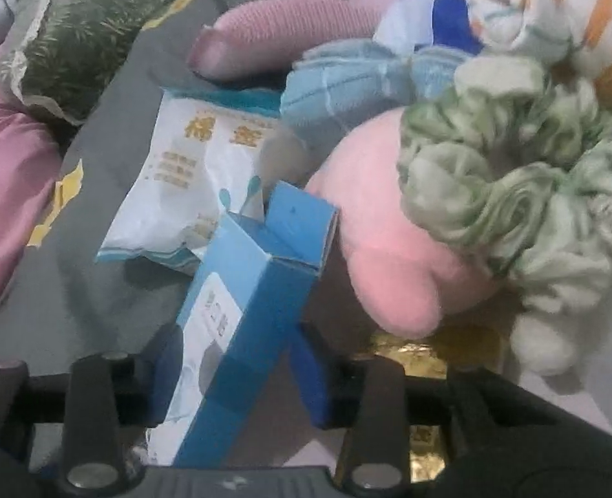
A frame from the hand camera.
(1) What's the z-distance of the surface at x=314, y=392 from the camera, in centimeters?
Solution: 9.5
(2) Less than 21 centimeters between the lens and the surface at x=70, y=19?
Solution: no
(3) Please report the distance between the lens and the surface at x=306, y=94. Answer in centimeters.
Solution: 21.4
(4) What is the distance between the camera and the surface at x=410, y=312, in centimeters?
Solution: 13.5
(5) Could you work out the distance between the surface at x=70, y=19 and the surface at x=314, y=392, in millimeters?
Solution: 477
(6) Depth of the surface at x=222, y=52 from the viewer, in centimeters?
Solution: 22.9
